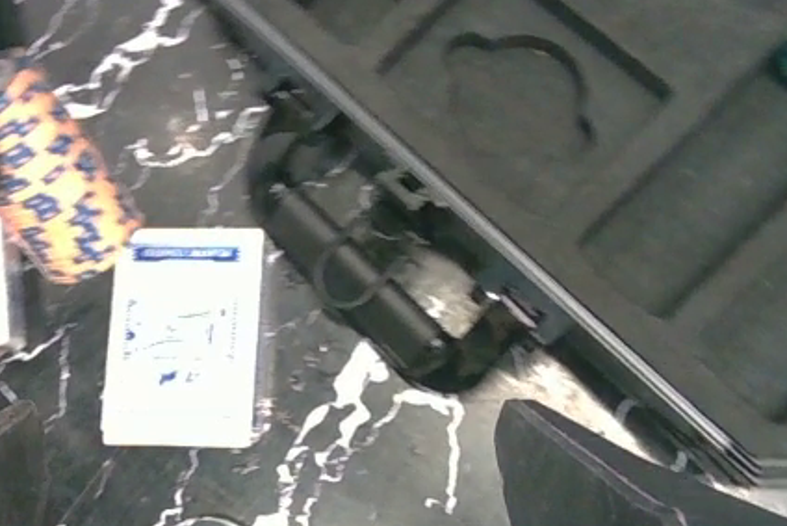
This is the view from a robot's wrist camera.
Input: How big is the gap between the gripper tips and the case at (748,244), in centimetres?
Output: It's 21.2 cm.
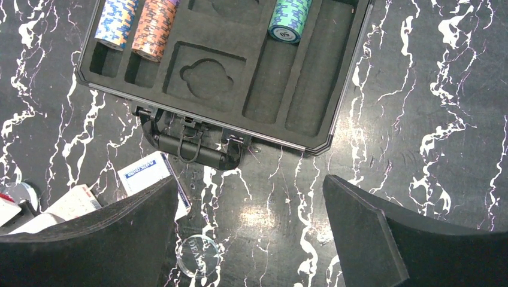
Input: How big is the gap between the gripper tips and the case, in centimetres?
Output: It's 17.8 cm.
